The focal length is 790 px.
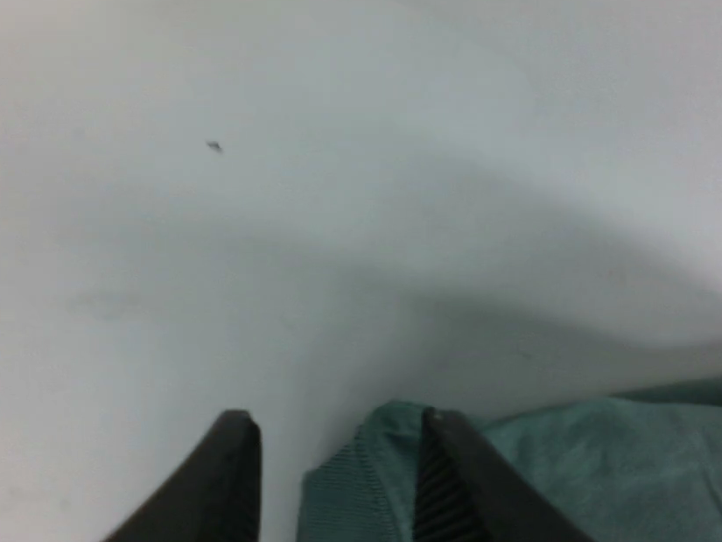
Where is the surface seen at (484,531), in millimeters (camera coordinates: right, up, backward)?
(13, -27, -82)

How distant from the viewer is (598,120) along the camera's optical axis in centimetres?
19.7

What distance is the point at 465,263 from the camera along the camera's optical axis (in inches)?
8.02

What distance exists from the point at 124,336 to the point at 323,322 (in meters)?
0.05

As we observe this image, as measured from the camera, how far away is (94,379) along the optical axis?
0.669 ft

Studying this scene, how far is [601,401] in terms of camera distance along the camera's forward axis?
213mm

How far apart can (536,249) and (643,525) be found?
76 mm

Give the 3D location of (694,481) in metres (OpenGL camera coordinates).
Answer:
(0.085, -0.054, -0.207)

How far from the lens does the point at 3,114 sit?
18.5cm

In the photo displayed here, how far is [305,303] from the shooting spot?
203 mm

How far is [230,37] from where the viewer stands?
0.18m

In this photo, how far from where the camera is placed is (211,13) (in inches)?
7.23

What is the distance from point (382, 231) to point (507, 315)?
1.57 inches

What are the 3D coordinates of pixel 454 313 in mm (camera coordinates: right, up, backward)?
(24, -11, -206)

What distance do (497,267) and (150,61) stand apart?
0.326ft

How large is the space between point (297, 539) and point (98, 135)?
12.0cm

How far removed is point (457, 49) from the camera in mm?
190
